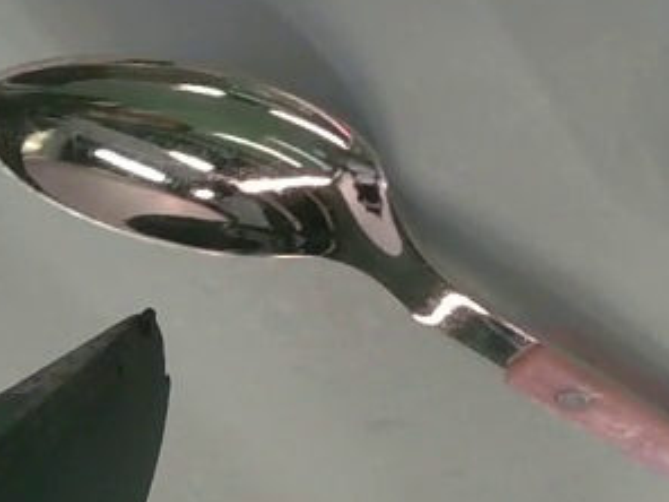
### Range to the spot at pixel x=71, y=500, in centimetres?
The spot at pixel x=71, y=500 sits about 11.3 centimetres away.

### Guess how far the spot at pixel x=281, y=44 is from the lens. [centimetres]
Depth: 15.1 centimetres.

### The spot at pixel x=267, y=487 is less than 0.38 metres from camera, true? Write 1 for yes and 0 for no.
1

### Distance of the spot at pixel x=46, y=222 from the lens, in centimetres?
About 19.3 centimetres.

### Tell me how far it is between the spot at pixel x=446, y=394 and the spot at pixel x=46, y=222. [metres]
The distance is about 0.086 metres.

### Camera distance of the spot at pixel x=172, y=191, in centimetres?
Around 15.1 centimetres.

